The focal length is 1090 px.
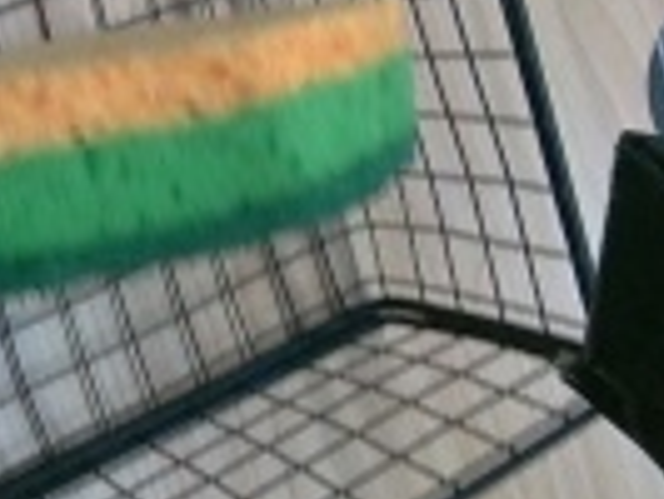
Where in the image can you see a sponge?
(132,147)

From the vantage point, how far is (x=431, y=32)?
269mm

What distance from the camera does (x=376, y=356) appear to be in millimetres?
272

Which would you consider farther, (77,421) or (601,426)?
(601,426)

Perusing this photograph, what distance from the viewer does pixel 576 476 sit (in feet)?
1.020

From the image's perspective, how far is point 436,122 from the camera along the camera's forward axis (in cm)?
27.3

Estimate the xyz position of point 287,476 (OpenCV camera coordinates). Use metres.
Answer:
(-0.012, 0.051, 0.258)

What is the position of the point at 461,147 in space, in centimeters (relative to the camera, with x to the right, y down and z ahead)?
(3.0, -2.5, 27.4)

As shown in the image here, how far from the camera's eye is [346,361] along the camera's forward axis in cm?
26.7

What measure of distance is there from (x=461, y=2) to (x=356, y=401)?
0.330 ft

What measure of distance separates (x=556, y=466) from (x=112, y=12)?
0.553 feet

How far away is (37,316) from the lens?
222mm

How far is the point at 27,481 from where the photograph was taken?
223 mm

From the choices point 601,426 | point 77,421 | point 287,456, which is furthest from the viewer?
point 601,426

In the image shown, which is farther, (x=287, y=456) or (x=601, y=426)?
(x=601, y=426)

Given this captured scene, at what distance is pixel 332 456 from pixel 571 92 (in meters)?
0.114

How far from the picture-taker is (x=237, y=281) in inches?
9.74

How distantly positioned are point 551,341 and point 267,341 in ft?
0.207
